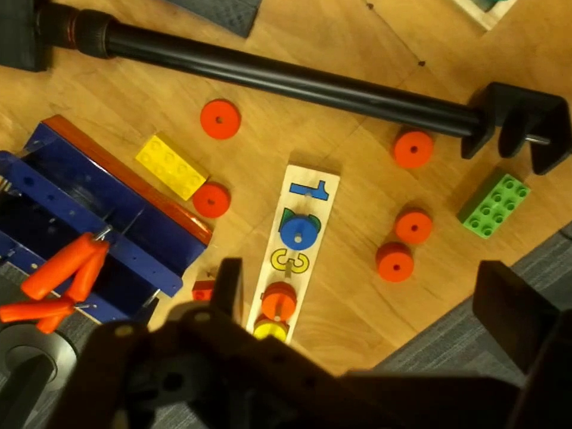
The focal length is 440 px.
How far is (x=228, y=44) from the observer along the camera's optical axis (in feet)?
1.282

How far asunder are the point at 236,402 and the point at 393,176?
0.370 metres

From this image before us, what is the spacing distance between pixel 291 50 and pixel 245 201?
0.501 feet

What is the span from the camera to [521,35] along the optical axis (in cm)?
38.4

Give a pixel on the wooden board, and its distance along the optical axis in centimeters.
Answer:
(316, 209), 44.0 centimeters

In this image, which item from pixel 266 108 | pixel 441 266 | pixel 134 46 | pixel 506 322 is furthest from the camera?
pixel 441 266

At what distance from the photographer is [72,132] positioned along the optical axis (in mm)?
414

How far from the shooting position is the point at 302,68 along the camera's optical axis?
1.204 feet

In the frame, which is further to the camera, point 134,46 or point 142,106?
point 142,106

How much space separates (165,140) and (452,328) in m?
1.447

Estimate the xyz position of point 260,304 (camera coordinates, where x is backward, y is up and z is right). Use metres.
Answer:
(-0.487, -0.101, -0.028)

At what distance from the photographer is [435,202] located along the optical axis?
44.7 cm

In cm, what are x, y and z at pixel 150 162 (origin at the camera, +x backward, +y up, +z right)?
(-41.9, 5.0, -13.0)

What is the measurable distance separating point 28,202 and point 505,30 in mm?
474

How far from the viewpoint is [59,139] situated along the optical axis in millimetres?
398

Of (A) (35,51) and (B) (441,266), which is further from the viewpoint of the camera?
(B) (441,266)

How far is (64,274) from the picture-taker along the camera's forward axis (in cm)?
31.4

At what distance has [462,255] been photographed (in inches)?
18.52
